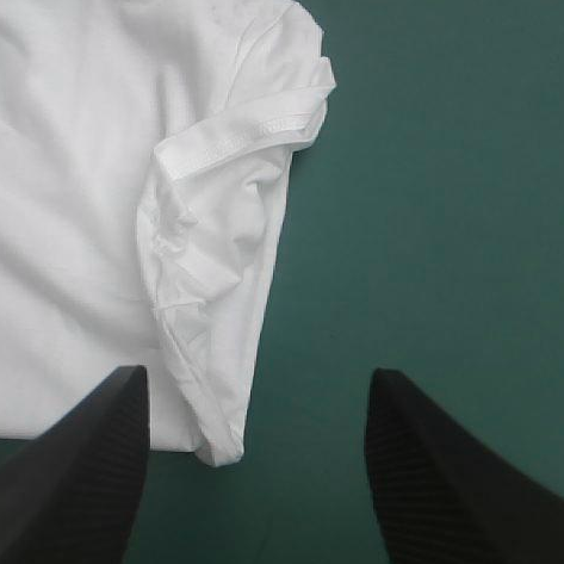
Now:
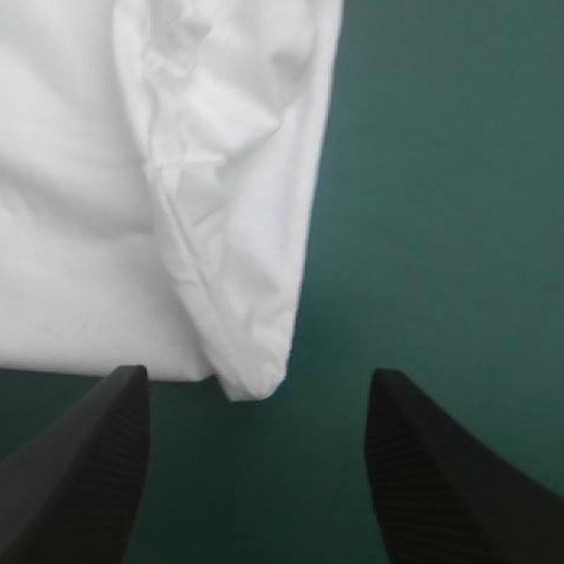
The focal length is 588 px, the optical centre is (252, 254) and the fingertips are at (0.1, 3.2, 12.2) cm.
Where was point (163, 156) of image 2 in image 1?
[165, 301]
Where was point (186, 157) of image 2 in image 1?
[180, 301]
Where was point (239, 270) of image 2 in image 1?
[213, 378]
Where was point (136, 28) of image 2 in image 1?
[151, 221]
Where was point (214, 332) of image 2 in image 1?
[206, 413]
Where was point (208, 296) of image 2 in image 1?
[200, 389]
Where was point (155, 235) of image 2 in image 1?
[162, 352]
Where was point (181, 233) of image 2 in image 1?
[180, 349]
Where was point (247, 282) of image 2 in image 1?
[218, 387]
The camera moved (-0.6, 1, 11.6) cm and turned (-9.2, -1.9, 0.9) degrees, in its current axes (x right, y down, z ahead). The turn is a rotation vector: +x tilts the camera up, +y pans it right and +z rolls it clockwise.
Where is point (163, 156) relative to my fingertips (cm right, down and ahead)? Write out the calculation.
Same point in image 1: (165, 301)
Lens distortion: small
With the camera's turn undone = (165, 301) rotated by (9.2, 1.9, -0.9) degrees = (185, 208)
Disparity in y = 208 − 156 = 52 px
Pixels from centre = 208 − 254 = -46 px
Depth = (focal length × move down − pixels from centre × move ahead) / disparity = (588 × 1 − (-46) × 11.6) / 52 = (588 − (-533.6)) / 52 = 1121.6 / 52 = 21.6 cm
Right of the camera = (x − centre x) × depth / focal length = (163 − 252) × 21.6 / 588 = -3.3 cm
Down from the camera = (y − centre y) × depth / focal length = (156 − 254) × 21.6 / 588 = -3.6 cm
From the fingertips = (right, down, depth) − fingertips = (-3.3, -3.6, 21.6) − (0.1, 3.2, 12.2) = (-3.4, -6.8, 9.4) cm
Would the fingertips close on that exact spot? no
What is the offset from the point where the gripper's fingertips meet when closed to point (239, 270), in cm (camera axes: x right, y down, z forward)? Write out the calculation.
Same point in image 1: (213, 378)
Lens distortion: small
With the camera's turn undone = (213, 378) rotated by (9.2, 1.9, -0.9) degrees = (234, 282)
Disparity in y = 282 − 270 = 12 px
Pixels from centre = 282 − 254 = 28 px
Depth = (focal length × move down − pixels from centre × move ahead) / disparity = (588 × 1 − 28 × 11.6) / 12 = (588 − 324.8) / 12 = 263.2 / 12 = 21.9 cm
Right of the camera = (x − centre x) × depth / focal length = (239 − 252) × 21.9 / 588 = -0.5 cm
Down from the camera = (y − centre y) × depth / focal length = (270 − 254) × 21.9 / 588 = 0.6 cm
From the fingertips = (right, down, depth) − fingertips = (-0.5, 0.6, 21.9) − (0.1, 3.2, 12.2) = (-0.6, -2.6, 9.7) cm
Would the fingertips close on that exact spot? no
